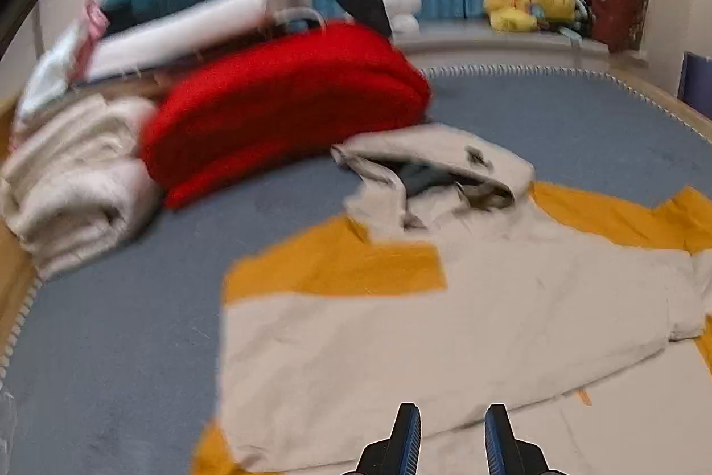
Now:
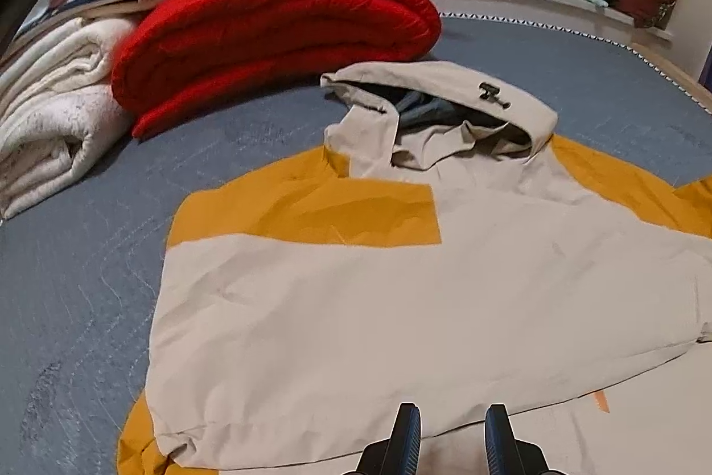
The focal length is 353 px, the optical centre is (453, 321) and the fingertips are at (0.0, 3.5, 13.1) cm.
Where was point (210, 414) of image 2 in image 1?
[276, 430]
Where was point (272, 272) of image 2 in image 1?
[317, 320]
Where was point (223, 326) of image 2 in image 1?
[282, 363]
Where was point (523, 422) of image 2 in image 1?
[521, 418]
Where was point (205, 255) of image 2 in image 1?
[258, 310]
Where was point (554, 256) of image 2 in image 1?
[538, 288]
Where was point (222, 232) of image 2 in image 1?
[270, 291]
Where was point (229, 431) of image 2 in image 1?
[291, 442]
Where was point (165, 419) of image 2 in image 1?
[237, 437]
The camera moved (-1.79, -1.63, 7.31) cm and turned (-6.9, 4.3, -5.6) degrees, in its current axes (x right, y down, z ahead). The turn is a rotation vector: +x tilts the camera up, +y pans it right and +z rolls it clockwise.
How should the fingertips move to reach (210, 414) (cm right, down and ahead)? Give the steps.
Match in image 1: (276, 430)
Lens distortion: too large to triangulate
Depth by eye ≈ 18.0 cm
Right of the camera ≈ -15.4 cm
Down from the camera ≈ 5.9 cm
Offset = (right, down, depth) − fingertips = (-15.4, 5.9, 18.0) − (0.0, 3.5, 13.1) = (-15.4, 2.4, 4.9) cm
Would the fingertips close on that exact spot? no
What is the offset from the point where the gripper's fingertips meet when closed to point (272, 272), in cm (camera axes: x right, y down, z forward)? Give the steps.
Match in image 1: (317, 320)
Lens distortion: too large to triangulate
Depth by eye ≈ 23.8 cm
Right of the camera ≈ -13.5 cm
Down from the camera ≈ -3.7 cm
Offset = (right, down, depth) − fingertips = (-13.5, -3.7, 23.8) − (0.0, 3.5, 13.1) = (-13.5, -7.2, 10.7) cm
Would the fingertips close on that exact spot? no
